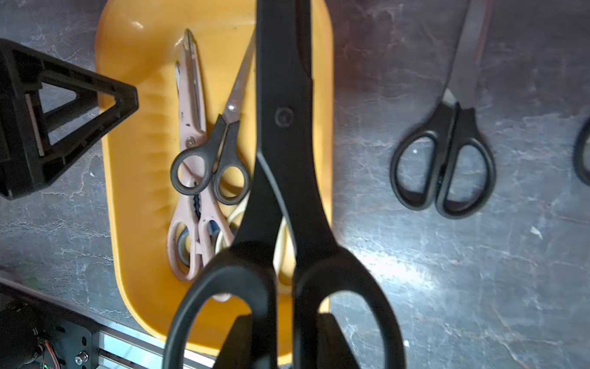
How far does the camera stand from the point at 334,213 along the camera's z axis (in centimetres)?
24.4

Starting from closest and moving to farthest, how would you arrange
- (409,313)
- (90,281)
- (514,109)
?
(514,109) → (409,313) → (90,281)

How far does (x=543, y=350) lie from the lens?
0.228 meters

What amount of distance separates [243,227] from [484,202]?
19.1 cm

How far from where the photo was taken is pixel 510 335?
0.759 feet

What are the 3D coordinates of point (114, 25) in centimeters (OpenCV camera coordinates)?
(-12.5, -10.3, 19.1)

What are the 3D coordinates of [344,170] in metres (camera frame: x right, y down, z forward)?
(0.039, -0.011, 0.236)

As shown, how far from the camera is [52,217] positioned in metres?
0.318

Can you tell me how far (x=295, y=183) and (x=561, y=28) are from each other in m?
0.224

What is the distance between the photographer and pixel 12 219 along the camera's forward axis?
0.333 m

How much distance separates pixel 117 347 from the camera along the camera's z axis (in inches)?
12.92

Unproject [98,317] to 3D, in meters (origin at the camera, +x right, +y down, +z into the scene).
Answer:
(-0.224, 0.140, 0.329)

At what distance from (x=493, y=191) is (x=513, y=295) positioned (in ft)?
0.256

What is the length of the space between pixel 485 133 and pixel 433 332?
0.490ft

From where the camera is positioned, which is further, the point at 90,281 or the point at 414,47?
the point at 90,281

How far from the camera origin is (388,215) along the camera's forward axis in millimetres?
235

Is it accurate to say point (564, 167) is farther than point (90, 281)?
No

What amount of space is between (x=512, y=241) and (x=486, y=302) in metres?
0.048

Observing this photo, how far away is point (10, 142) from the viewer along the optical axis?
0.407 feet

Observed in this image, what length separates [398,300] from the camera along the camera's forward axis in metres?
0.246

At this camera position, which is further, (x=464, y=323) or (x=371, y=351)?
(x=371, y=351)

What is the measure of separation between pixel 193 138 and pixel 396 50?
0.173 metres

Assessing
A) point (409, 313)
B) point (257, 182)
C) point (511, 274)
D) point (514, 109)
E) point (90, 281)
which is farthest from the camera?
point (90, 281)
